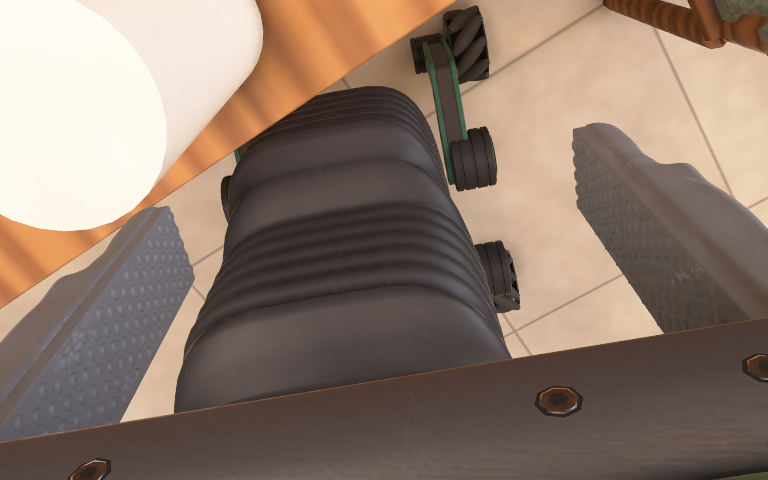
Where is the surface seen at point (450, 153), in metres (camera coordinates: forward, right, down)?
(0.974, 0.097, -0.127)

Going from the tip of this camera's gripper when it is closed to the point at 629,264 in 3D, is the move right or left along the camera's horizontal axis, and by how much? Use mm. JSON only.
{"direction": "right", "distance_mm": 55}

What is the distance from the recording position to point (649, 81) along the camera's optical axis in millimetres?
1193

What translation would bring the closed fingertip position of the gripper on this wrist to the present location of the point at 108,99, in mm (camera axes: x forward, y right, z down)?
(52, -96, -41)

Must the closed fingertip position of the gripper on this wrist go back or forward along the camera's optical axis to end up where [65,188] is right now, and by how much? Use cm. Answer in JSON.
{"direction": "forward", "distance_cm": 6.7}

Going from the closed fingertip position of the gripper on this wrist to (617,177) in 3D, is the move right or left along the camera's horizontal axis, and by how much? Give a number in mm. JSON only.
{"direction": "right", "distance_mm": 53}

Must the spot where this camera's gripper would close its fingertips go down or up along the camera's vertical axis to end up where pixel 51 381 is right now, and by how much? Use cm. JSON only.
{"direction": "down", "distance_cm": 3.4}

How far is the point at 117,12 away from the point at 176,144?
52 millimetres

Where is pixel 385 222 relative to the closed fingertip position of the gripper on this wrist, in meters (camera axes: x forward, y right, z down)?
(0.451, 0.004, -0.008)

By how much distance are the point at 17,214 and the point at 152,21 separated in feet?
0.299

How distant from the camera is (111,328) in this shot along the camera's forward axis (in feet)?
0.461

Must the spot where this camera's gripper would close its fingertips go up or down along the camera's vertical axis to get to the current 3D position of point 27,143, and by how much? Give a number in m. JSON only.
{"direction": "up", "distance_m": 0.026}

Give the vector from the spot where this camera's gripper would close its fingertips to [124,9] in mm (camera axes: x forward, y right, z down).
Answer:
(60, -93, -76)

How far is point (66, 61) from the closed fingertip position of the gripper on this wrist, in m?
0.129

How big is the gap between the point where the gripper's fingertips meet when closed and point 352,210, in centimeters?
50.9

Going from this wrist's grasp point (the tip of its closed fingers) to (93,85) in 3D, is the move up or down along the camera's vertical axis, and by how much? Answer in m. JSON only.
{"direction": "up", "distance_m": 0.045}

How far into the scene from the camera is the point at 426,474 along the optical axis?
62 millimetres

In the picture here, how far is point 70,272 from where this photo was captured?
1.356 m

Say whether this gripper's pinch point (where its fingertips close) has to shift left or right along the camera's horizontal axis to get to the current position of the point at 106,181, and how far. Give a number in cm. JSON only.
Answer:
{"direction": "left", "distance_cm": 10.2}

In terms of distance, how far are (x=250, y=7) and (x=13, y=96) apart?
20.5cm
